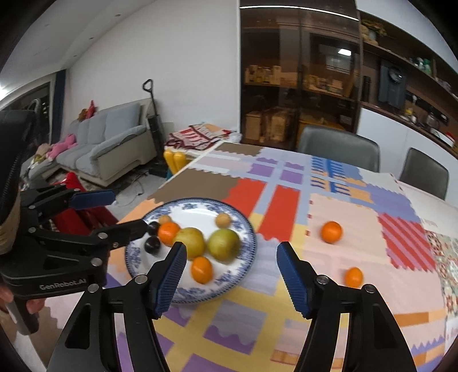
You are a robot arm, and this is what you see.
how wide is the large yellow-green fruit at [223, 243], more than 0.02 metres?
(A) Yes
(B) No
A
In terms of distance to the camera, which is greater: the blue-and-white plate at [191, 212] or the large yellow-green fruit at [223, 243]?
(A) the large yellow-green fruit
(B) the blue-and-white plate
B
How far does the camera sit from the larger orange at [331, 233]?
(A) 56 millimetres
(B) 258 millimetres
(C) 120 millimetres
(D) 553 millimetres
B
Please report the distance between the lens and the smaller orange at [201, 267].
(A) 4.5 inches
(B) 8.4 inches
B
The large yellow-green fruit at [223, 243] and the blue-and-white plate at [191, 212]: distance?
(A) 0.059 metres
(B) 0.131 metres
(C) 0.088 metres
B
